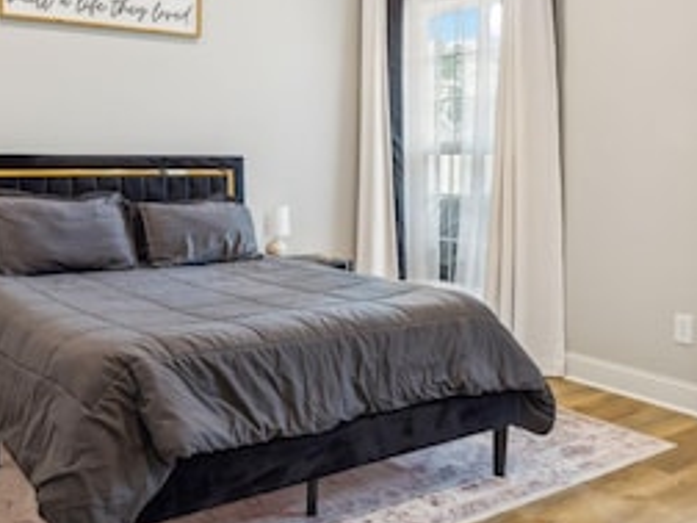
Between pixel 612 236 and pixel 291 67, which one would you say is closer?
pixel 612 236

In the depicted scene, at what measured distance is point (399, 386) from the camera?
106 inches

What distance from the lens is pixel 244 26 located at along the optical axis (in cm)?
476

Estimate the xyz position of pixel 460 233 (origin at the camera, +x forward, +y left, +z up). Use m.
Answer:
(4.75, -0.65, 0.18)

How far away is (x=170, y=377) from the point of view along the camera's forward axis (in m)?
2.23

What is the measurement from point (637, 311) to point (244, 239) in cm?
195

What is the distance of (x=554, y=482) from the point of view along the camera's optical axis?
3.03 m

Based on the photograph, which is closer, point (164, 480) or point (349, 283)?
point (164, 480)

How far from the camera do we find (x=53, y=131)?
13.6 feet

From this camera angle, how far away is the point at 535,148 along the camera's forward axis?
421cm

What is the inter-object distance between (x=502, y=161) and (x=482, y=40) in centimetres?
70

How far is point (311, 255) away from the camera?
502 centimetres

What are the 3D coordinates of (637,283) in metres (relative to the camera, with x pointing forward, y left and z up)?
(3.96, -1.37, -0.08)

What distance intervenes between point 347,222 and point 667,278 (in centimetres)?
219

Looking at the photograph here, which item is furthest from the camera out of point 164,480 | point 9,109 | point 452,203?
point 452,203

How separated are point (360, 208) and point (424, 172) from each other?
54 centimetres

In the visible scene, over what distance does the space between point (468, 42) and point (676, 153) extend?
142 centimetres

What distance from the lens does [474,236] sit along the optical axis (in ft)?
15.3

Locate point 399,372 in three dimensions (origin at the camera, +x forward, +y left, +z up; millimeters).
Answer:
(2688, -161, -340)

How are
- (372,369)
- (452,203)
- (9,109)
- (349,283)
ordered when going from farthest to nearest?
1. (452,203)
2. (9,109)
3. (349,283)
4. (372,369)

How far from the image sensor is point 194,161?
15.0ft

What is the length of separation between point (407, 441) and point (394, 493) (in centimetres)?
24
